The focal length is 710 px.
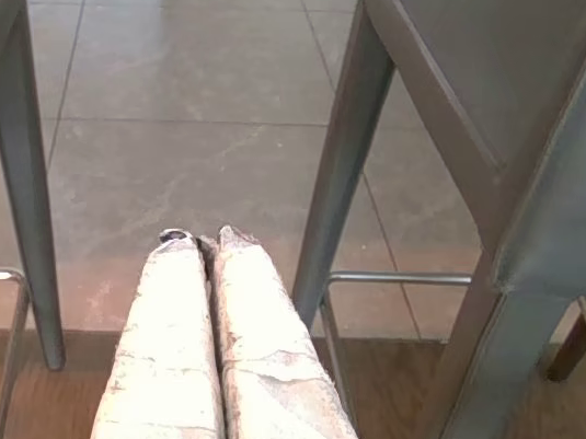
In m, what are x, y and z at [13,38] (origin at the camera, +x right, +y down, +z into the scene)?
(-0.241, -0.158, 0.598)

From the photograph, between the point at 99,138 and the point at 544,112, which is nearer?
the point at 544,112

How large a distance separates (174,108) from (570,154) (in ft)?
4.033

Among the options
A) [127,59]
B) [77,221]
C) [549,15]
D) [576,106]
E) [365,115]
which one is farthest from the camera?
[127,59]

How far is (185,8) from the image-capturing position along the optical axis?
6.181 feet

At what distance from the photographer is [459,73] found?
0.482 meters

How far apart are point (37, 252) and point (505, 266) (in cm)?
54.5

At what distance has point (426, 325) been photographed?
3.629ft

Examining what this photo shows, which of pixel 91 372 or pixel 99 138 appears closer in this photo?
pixel 91 372

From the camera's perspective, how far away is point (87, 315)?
100.9cm

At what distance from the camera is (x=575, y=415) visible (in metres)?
1.010

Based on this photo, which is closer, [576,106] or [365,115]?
[576,106]

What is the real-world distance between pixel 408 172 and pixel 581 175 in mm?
1070

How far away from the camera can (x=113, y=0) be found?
1875 mm

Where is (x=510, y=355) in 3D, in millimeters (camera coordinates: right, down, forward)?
(115, 75, 413)

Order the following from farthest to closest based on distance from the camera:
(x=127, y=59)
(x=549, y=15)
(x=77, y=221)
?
(x=127, y=59) > (x=77, y=221) > (x=549, y=15)

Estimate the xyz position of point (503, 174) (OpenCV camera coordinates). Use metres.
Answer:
(0.104, -0.021, 0.399)

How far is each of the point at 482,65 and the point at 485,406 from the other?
21.4cm

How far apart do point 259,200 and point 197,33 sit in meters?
0.668

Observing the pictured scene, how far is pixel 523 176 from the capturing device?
36.9 centimetres

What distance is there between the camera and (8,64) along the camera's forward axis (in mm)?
611

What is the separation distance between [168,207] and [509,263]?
0.921 metres

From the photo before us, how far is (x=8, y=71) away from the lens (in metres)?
0.615
